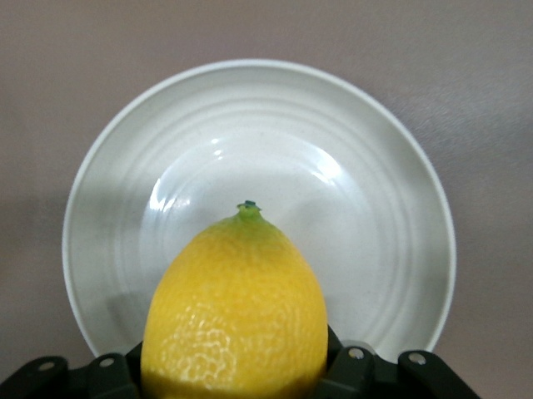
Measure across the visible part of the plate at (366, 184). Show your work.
Actual size ≈ 20.2 cm
Opposite edges: (66, 206), (450, 212)
Size in pixels = √((450 - 66)² + (212 - 206)²) = 384 px
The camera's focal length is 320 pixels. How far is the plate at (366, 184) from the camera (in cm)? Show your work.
Distance from the camera = focal length · actual size / size in pixels = 320 · 20.2 / 384 = 16.8 cm
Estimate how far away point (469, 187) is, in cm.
17.9
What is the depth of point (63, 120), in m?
0.196
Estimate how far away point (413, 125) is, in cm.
17.8
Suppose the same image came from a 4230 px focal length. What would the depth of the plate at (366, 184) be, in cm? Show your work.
Distance from the camera = focal length · actual size / size in pixels = 4230 · 20.2 / 384 = 222.5 cm
